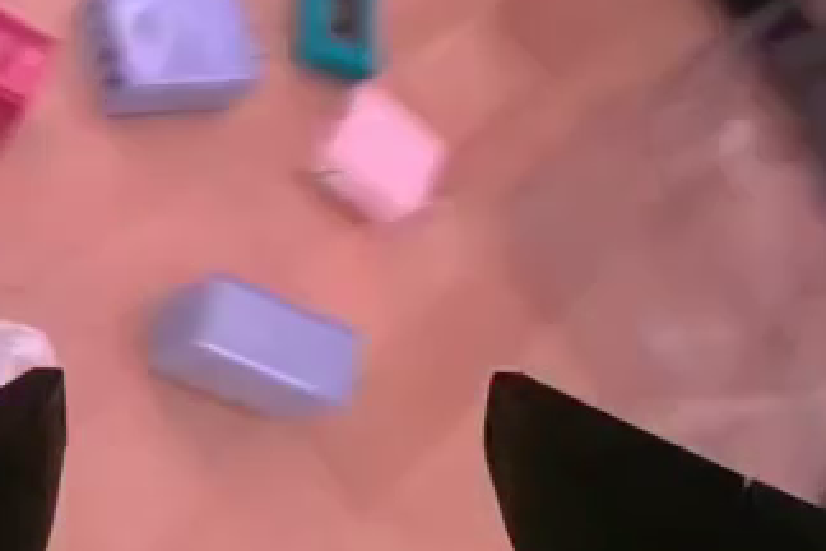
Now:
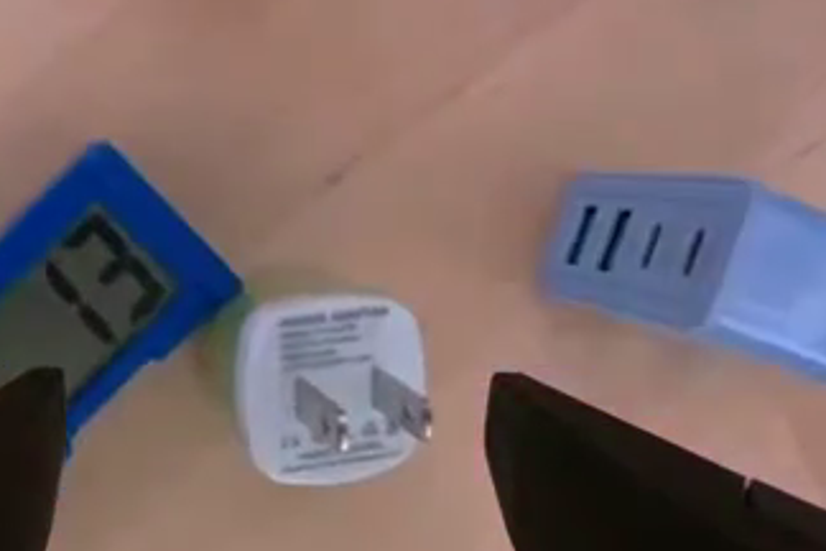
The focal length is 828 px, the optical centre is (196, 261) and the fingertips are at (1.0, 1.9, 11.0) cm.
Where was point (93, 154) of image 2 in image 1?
out of view
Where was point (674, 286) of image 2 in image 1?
[186, 333]
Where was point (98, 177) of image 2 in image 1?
out of view
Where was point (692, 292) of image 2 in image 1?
[190, 330]
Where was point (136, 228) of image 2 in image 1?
out of view
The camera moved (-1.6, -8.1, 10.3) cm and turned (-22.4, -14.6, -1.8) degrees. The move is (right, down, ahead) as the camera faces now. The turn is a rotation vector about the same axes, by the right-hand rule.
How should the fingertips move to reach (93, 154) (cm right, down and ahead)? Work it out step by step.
In image 1: out of view, so can't triangulate
Depth by eye ~ 13.5 cm
Right of the camera = (x - centre x) * depth / focal length = (93 - 196) * 13.5 / 828 = -1.7 cm
Down from the camera = (y - centre y) * depth / focal length = (154 - 261) * 13.5 / 828 = -1.7 cm
From the fingertips = (right, down, depth) - fingertips = (-1.7, -1.7, 13.5) - (1.0, 1.9, 11.0) = (-2.7, -3.6, 2.5) cm
If I closed now, would that point be between the fingertips? no
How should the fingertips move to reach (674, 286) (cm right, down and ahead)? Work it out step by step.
In image 1: (186, 333)
Lens distortion: small
Corrected for the turn = (186, 333) rotated by (22.4, 14.6, 1.8) degrees = (411, -1)
Shift in y = -1 - 286 = -287 px
Pixels from centre = -1 - 261 = -262 px
Depth = (focal length * move down - pixels from centre * move ahead) / shift = (828 * (-8.1) - (-262) * 10.3) / (-287) = (-6706.8 - (-2698.6)) / (-287) = -4008.2 / (-287) = 14.0 cm
Right of the camera = (x - centre x) * depth / focal length = (674 - 196) * 14.0 / 828 = 8.1 cm
Down from the camera = (y - centre y) * depth / focal length = (286 - 261) * 14.0 / 828 = 0.4 cm
From the fingertips = (right, down, depth) - fingertips = (8.1, 0.4, 14.0) - (1.0, 1.9, 11.0) = (7.1, -1.5, 3.0) cm
If I closed now, would that point be between the fingertips? no
